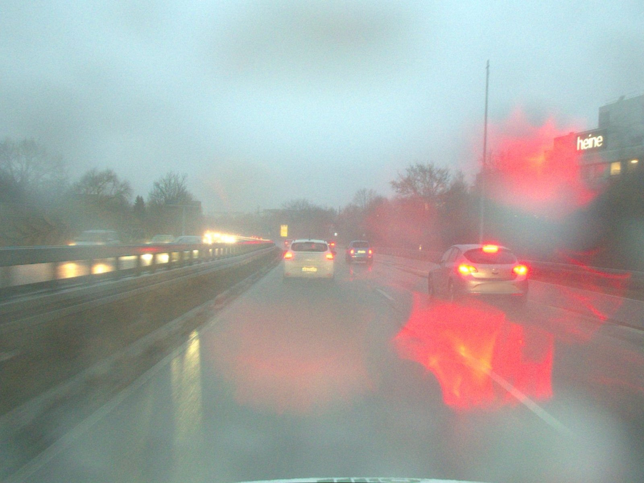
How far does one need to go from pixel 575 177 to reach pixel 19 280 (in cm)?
3048

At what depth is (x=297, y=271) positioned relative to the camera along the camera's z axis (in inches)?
806

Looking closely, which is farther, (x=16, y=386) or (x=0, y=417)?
(x=16, y=386)

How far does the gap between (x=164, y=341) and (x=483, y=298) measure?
746 cm

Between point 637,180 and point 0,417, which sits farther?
point 637,180

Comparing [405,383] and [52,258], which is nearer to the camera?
[405,383]

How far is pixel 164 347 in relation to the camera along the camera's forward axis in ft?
29.9

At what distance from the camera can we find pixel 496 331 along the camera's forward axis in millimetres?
14063

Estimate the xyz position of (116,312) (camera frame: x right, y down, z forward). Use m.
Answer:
(-3.60, 1.18, 11.48)

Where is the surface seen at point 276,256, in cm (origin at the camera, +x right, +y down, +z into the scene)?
(-143, 46, 2050)

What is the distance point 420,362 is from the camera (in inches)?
326

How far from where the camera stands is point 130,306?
12392 mm

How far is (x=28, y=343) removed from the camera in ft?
27.3

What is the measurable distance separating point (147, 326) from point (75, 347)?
249cm

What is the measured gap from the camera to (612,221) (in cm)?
2661

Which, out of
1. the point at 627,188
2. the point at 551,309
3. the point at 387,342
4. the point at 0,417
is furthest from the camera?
the point at 627,188

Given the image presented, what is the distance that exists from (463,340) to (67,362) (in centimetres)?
906

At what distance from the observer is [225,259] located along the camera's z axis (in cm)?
2494

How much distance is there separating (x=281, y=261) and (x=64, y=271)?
12.1 m

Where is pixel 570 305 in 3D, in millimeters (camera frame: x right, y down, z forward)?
(5334, 1308, 13844)

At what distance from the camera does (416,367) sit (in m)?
7.93

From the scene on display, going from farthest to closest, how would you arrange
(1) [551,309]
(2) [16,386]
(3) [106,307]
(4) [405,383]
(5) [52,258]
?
(1) [551,309]
(3) [106,307]
(5) [52,258]
(4) [405,383]
(2) [16,386]

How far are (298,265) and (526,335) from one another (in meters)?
8.44
